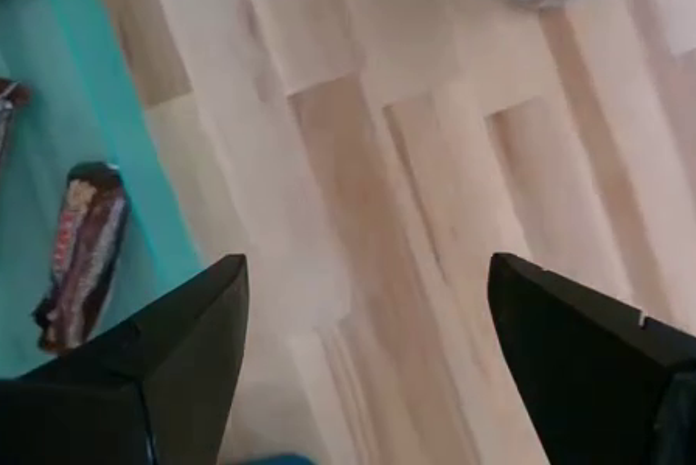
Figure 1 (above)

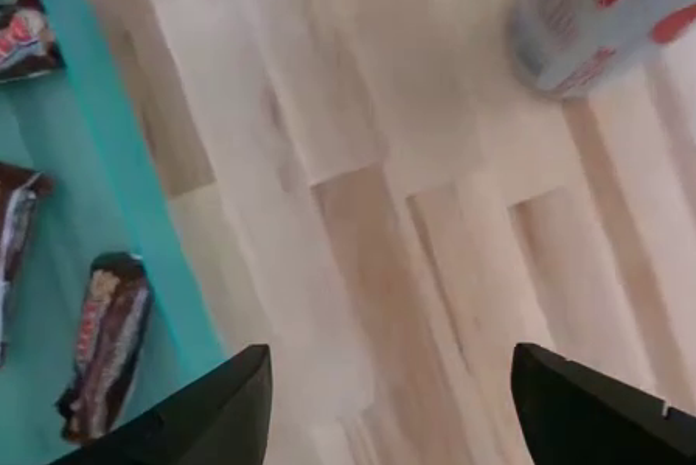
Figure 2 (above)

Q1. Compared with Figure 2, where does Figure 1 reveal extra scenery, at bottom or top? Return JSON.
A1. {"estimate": "bottom"}

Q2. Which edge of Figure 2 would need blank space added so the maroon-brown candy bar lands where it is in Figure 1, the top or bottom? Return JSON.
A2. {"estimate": "bottom"}

